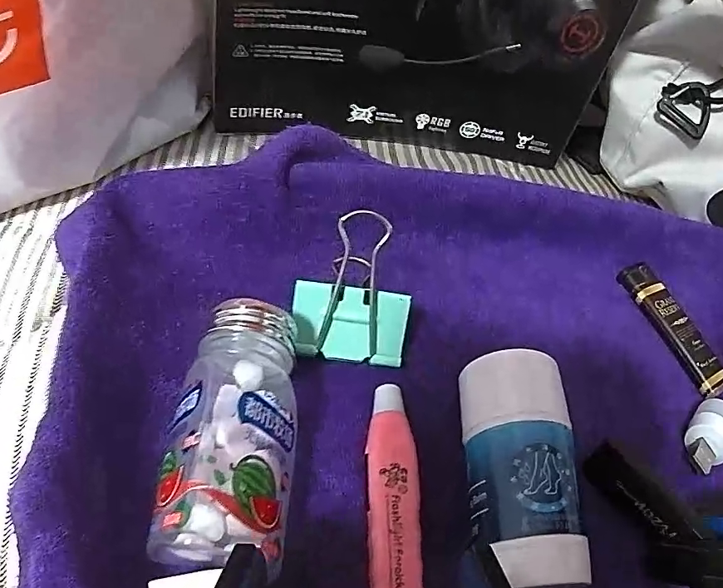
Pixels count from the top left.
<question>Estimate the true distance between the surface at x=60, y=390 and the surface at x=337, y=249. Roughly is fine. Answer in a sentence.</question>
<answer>The actual distance between the surface at x=60, y=390 and the surface at x=337, y=249 is close to 13 cm.</answer>
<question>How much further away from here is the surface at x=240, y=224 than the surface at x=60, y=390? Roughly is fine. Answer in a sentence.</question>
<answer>Compared with the surface at x=60, y=390, the surface at x=240, y=224 is farther from the lens by 7 cm.</answer>
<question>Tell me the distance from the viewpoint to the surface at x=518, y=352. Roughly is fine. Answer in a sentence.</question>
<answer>The z-distance from the camera to the surface at x=518, y=352 is 16 cm.</answer>
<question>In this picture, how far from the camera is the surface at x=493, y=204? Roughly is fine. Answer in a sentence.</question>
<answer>The surface at x=493, y=204 has a depth from the camera of 22 cm.</answer>
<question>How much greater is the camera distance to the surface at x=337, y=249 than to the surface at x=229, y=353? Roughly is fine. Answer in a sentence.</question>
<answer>Seen from the camera, the surface at x=337, y=249 lies further off than the surface at x=229, y=353 by about 7 cm.</answer>
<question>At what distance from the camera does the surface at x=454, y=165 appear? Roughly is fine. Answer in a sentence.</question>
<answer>The distance from the camera to the surface at x=454, y=165 comes out to 29 cm.</answer>
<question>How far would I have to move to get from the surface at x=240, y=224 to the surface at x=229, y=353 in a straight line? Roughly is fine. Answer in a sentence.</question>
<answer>As the crow flies, the surface at x=240, y=224 to the surface at x=229, y=353 is 7 cm.</answer>
